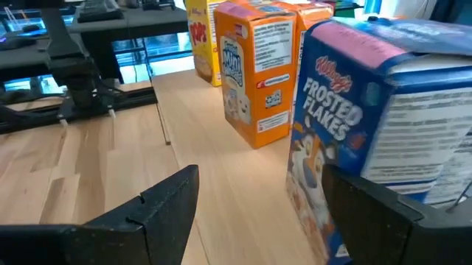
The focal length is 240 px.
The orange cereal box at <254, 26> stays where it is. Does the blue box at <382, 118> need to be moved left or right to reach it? Left
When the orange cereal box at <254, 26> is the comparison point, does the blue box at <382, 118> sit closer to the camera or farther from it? Closer
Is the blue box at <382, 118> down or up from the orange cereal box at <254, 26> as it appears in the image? Down
